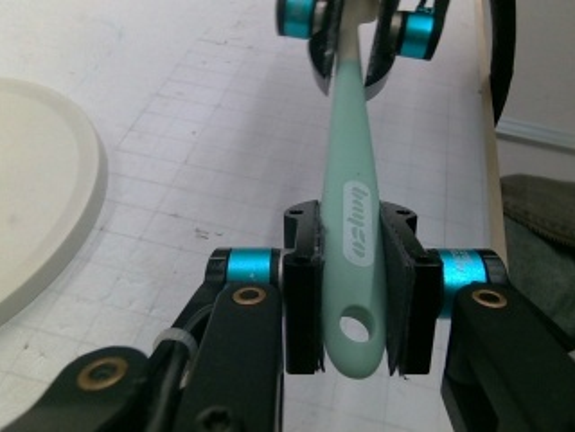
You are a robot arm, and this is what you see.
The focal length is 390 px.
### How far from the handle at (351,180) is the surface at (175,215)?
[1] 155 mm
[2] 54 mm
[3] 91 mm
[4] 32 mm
[1] 155 mm

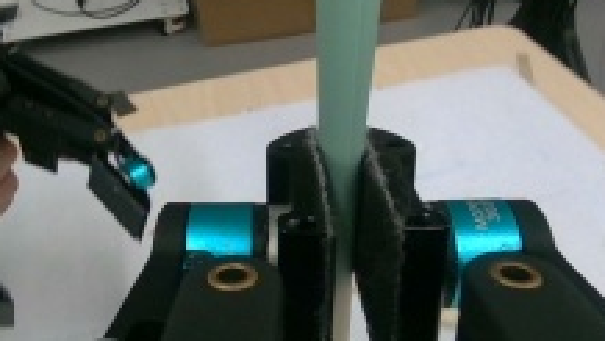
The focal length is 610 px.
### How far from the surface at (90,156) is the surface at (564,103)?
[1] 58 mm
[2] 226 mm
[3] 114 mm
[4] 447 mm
[4] 447 mm

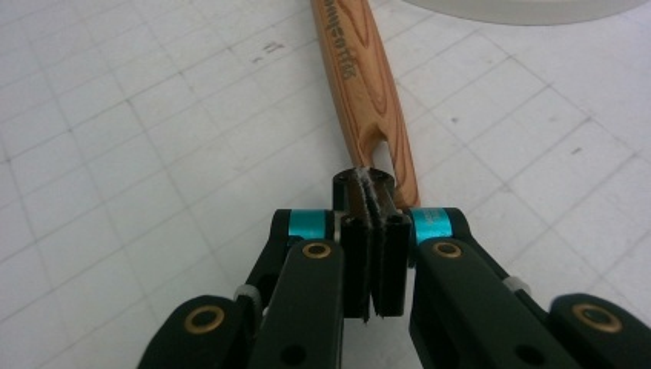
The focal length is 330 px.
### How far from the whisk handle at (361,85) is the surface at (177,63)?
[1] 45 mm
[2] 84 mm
[2] 84 mm

